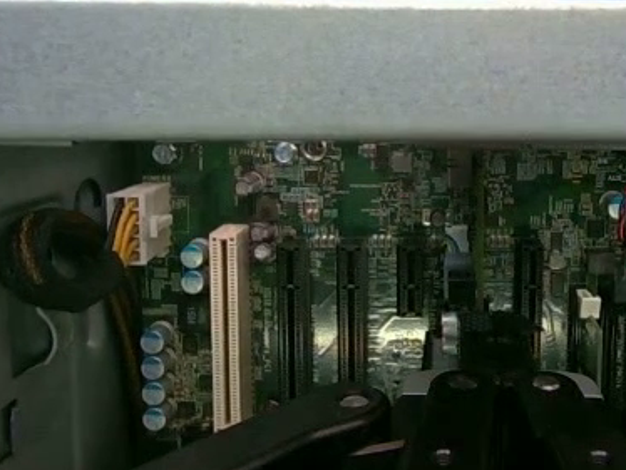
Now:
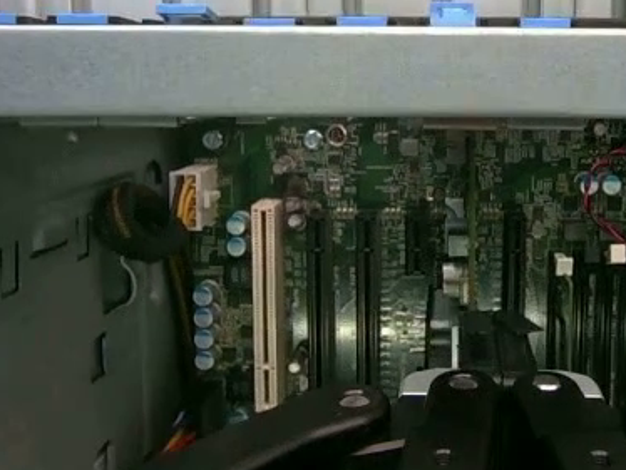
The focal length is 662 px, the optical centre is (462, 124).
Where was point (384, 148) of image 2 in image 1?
[371, 162]
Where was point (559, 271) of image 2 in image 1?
[584, 313]
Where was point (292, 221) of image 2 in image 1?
[259, 252]
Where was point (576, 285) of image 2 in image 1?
[604, 329]
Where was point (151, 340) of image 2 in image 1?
[86, 398]
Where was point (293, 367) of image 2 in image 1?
hidden
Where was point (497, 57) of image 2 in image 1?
[530, 44]
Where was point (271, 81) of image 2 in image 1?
[167, 82]
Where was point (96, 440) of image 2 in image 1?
out of view
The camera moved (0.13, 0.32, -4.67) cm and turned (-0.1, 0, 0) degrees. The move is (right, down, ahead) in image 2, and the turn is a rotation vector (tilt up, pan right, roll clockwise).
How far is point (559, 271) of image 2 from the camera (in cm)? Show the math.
Match in image 1: (584, 313)
Lens distortion: small
Corrected for the turn = (584, 313) rotated by (0.1, 0, 0) degrees = (584, 312)
Parallax in y = 312 - 271 = 41 px
Pixels from centre = 312 - 124 = 188 px
Depth = (focal length * move down - pixels from centre * move ahead) / parallax = (662 * 0.32 - 188 * (-4.67)) / 41 = (211.84 - (-877.96)) / 41 = 1089.8 / 41 = 26.6 cm
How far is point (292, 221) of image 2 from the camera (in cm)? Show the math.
Match in image 1: (259, 252)
Lens distortion: small
Corrected for the turn = (259, 252) rotated by (0.1, 0, 0) degrees = (259, 251)
Parallax in x = 259 - 292 = -33 px
Pixels from centre = 259 - 462 = -203 px
Depth = (focal length * move right - pixels from centre * move ahead) / parallax = (662 * 0.13 - (-203) * (-4.67)) / (-33) = (86.06 - 948.01) / (-33) = -861.95 / (-33) = 26.1 cm
